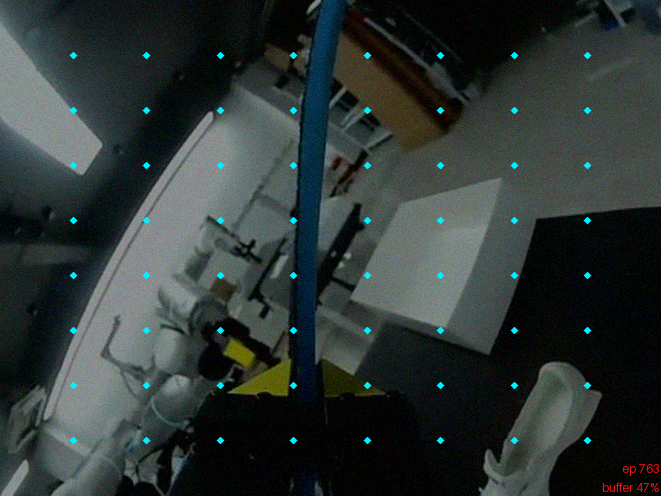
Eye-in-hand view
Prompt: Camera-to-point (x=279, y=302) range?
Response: That's 6.6 ft.

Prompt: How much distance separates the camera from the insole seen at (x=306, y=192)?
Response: I'd estimate 0.3 ft.

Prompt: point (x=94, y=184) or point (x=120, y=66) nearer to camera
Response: Point (x=120, y=66), it seems.

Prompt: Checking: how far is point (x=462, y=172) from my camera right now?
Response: Roughly 8.0 ft.

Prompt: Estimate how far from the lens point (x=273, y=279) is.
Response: It's about 8.1 ft away.

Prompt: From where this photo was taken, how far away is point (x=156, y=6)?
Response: It's 7.7 ft away.

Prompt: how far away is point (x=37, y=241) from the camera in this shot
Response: Roughly 7.8 ft.

